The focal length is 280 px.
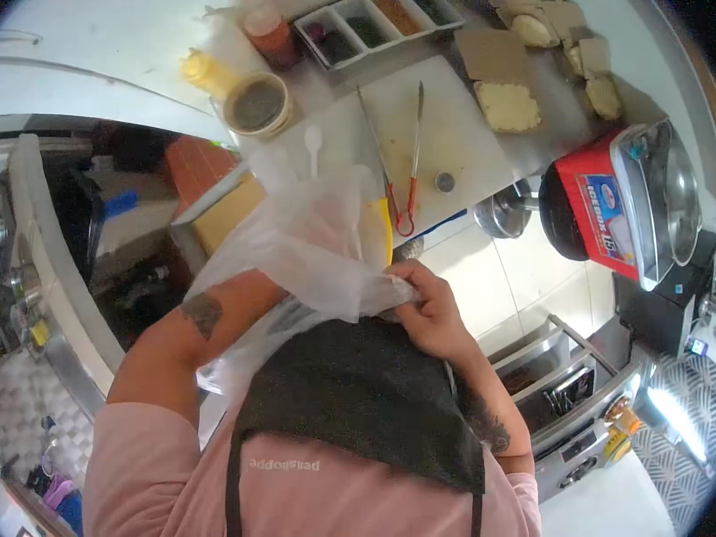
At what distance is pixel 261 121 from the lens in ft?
1.325

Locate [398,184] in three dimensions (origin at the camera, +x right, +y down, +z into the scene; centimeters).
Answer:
(7.5, -15.5, 48.9)

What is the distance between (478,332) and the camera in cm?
136.9

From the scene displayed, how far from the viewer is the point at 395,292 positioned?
0.290 metres

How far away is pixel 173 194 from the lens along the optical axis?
3.170 ft

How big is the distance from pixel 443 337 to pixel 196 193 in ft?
3.818

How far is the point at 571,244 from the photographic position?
690 millimetres

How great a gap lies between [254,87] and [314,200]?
0.823 ft

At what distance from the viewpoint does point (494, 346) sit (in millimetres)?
1406

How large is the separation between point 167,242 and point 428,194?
1.141 m

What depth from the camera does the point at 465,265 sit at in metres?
1.332

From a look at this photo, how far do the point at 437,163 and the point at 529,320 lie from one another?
54.44 inches

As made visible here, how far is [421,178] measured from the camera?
479mm

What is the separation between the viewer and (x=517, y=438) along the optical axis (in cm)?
28.4

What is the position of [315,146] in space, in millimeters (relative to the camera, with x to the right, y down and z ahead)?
(-74, -223, 468)

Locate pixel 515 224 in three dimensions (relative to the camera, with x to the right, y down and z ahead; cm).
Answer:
(77.8, -22.4, 120.0)
